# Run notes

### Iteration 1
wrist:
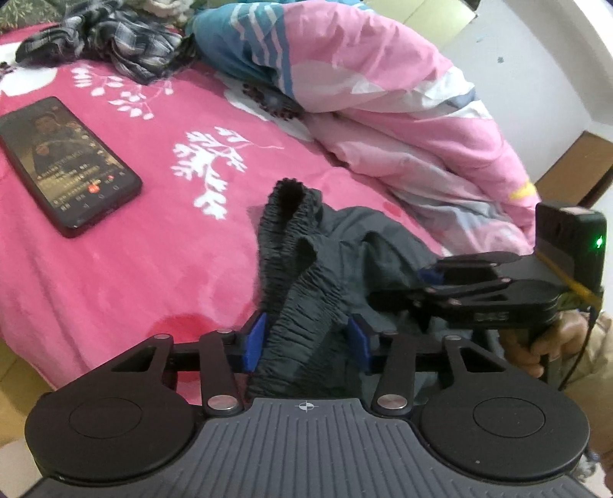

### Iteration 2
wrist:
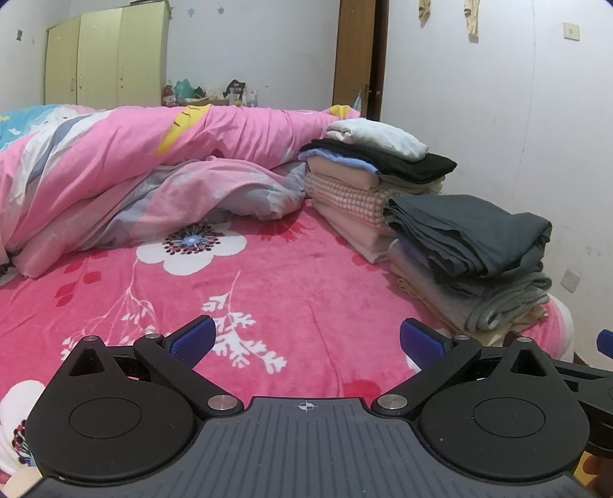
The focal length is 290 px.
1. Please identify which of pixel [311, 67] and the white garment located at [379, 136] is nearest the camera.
the white garment located at [379, 136]
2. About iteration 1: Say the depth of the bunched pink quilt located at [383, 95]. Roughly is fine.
381 mm
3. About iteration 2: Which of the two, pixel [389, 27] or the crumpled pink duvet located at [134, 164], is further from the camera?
pixel [389, 27]
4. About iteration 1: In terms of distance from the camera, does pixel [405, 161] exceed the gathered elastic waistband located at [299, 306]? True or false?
true
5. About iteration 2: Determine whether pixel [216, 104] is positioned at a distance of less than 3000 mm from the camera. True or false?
true
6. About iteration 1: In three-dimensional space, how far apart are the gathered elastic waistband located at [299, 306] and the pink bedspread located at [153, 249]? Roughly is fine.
98 mm
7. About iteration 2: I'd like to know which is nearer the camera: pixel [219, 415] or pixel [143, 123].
pixel [219, 415]
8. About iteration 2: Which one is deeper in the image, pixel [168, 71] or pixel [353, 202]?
pixel [168, 71]
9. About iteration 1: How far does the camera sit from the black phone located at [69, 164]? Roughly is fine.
144 mm
